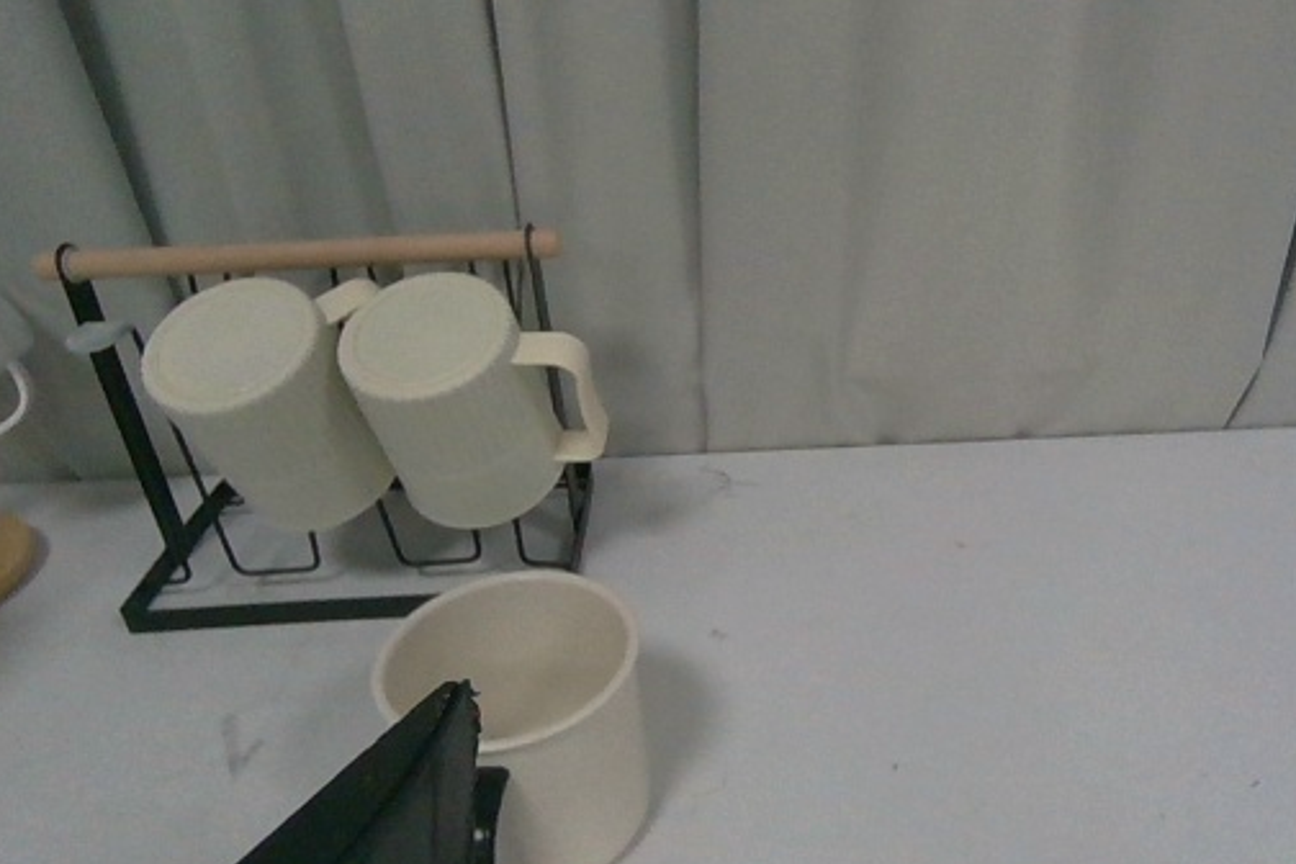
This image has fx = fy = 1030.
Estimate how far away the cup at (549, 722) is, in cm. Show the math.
True size ≈ 11.8 cm
Opposite edges: (453, 593), (634, 836)
Apparent size = √((634 − 453)² + (836 − 593)²) = 303 px
Distance = focal length × true size ÷ apparent size = 1030 × 11.8 ÷ 303 = 40.1 cm
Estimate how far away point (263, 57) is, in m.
0.497
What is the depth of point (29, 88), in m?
0.497
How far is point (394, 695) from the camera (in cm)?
37.3
